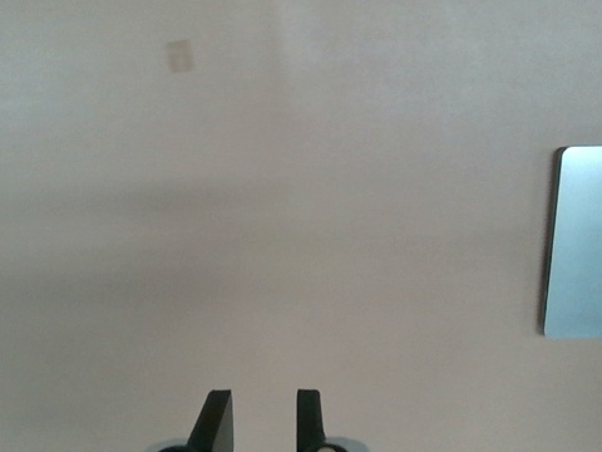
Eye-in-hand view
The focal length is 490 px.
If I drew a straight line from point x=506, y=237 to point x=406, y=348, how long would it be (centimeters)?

16.3 cm

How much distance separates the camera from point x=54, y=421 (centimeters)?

57.6 cm

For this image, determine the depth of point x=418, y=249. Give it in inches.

20.6 in

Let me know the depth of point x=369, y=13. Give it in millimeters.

470 mm

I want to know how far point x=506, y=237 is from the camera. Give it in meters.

0.520 m

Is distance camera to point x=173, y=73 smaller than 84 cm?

Yes

